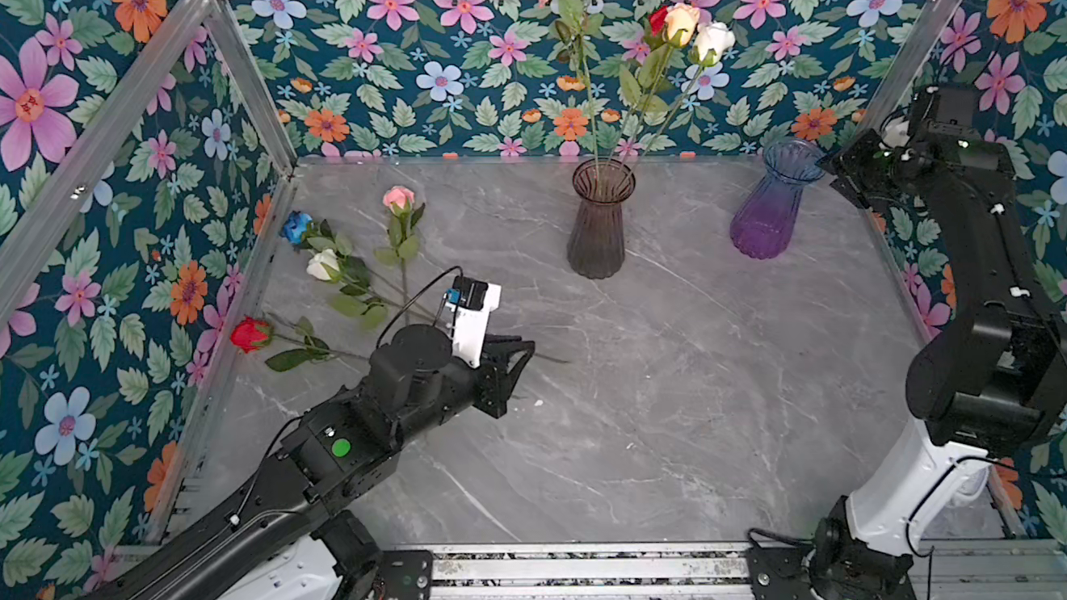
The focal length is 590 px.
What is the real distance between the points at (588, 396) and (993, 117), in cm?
73.8
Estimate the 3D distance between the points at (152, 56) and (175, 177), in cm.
19.2
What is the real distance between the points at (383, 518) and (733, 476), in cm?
49.0
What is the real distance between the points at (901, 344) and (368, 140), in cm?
104.4
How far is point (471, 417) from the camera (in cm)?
89.3
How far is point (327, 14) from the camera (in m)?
1.000
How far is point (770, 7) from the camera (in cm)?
99.8
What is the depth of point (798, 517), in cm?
80.5
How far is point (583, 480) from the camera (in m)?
0.836
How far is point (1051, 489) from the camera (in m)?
0.796
